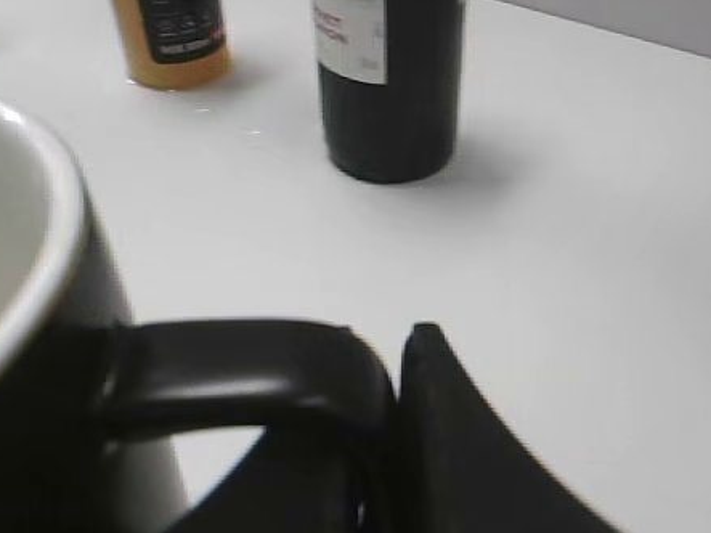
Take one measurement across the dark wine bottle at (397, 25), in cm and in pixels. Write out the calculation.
Real size ≈ 5.5 cm
Opposite edges: (316, 25), (463, 25)
Apparent size = 463 − 316 = 147 px
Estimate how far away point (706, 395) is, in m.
0.244
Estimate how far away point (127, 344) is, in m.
0.088
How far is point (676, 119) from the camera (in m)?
0.371
